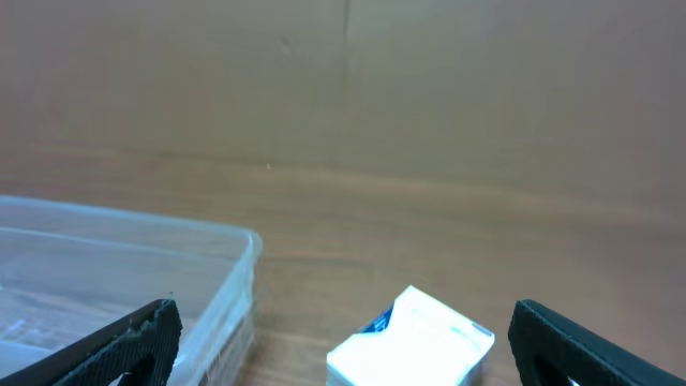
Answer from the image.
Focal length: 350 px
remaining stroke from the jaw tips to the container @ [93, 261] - 8 inches
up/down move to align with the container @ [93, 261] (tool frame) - Down: 5 inches
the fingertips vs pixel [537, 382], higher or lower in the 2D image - Higher
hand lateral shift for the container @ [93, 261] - Left: 9 inches
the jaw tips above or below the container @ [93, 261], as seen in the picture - Below
